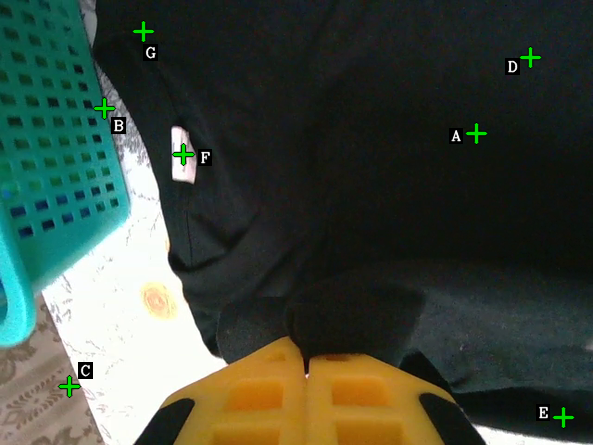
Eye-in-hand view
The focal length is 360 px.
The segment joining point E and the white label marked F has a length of 25.8 cm.
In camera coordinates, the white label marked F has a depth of 22.5 cm.
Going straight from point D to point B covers 24.7 cm.
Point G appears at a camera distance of 21.3 cm.
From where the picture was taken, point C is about 42.1 cm away.
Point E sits 18.7 cm from the camera.
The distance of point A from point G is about 19.6 cm.
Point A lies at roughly 16.9 cm from the camera.
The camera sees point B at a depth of 24.1 cm.
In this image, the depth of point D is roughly 15.4 cm.
